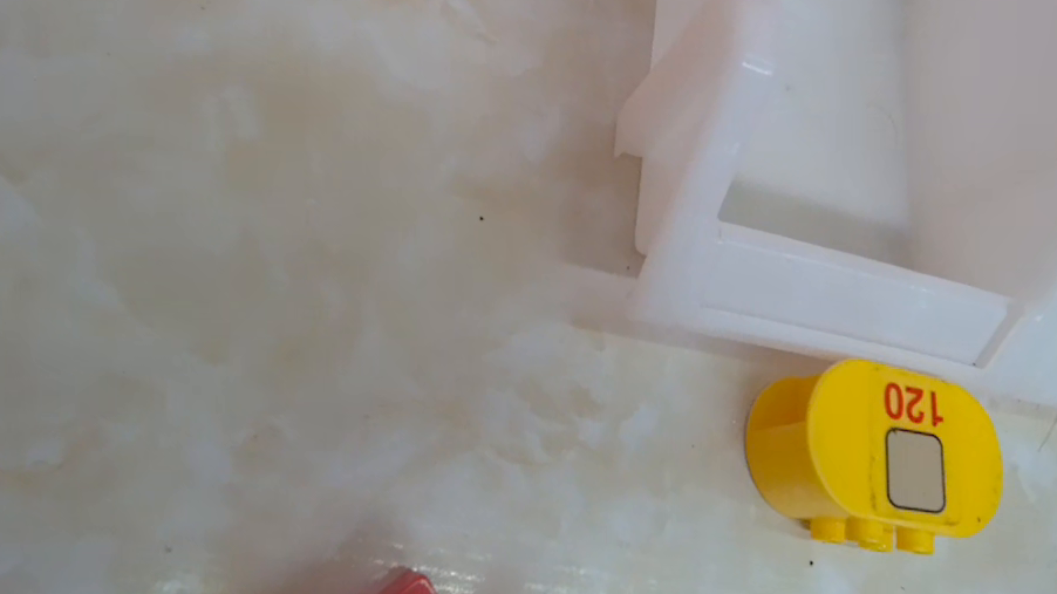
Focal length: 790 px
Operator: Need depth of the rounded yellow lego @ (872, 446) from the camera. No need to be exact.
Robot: 20 cm.
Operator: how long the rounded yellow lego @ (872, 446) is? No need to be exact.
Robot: close to 7 cm
